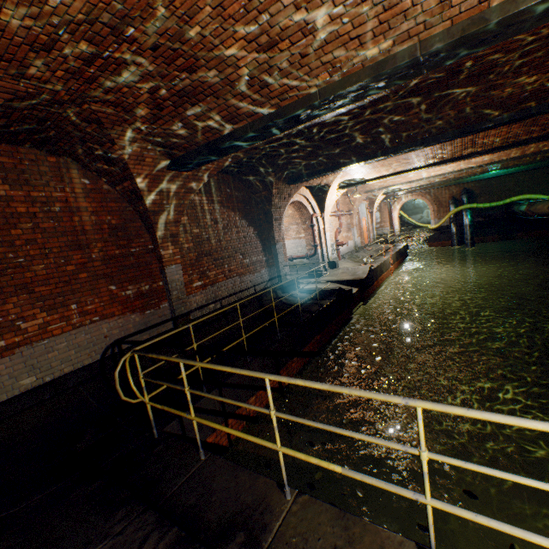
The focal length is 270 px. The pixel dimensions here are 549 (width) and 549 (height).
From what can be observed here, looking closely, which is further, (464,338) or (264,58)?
(464,338)

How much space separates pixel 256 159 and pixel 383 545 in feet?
26.3

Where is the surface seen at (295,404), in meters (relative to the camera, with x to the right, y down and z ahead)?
(0.47, 2.90, 6.13)

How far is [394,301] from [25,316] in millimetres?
17801

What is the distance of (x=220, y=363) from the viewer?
19.9 ft

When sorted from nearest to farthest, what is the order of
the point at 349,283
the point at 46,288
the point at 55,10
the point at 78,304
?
1. the point at 55,10
2. the point at 46,288
3. the point at 78,304
4. the point at 349,283

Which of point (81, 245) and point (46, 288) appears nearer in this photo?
point (46, 288)

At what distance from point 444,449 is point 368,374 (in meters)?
3.86

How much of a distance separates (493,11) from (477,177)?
975 inches

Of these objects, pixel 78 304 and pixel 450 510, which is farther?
pixel 78 304

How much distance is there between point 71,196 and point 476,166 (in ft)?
58.9

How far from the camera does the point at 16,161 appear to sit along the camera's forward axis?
15.3ft

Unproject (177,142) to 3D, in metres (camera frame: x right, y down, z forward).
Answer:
(-1.79, -2.42, 5.04)

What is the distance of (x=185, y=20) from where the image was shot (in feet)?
8.84

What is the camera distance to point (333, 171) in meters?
9.07

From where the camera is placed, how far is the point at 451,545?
652 cm

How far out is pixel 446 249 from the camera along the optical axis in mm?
26969

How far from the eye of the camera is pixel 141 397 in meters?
3.94

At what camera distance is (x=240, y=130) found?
464cm

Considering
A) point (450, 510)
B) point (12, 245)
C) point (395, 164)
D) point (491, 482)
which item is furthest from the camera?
point (395, 164)

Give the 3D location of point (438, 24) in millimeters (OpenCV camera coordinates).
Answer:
(1749, -2662, 2922)

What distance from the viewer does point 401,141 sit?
7.47 meters

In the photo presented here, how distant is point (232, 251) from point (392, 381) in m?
9.41
